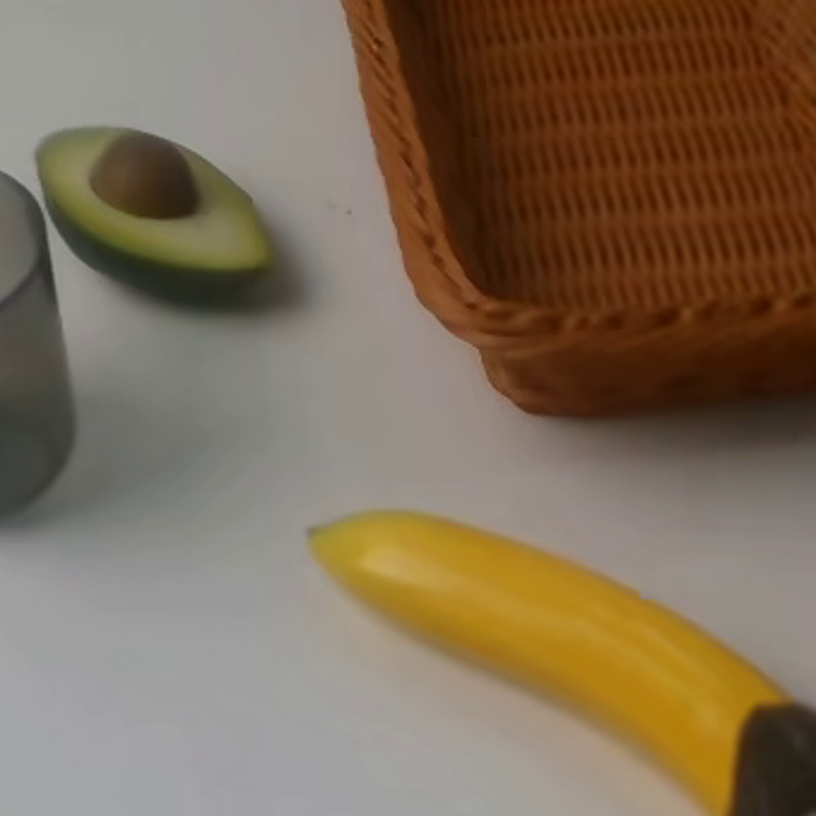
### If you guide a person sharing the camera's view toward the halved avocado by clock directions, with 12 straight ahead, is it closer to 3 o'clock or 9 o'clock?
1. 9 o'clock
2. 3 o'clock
1.

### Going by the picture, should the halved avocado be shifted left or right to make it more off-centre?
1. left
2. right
1.

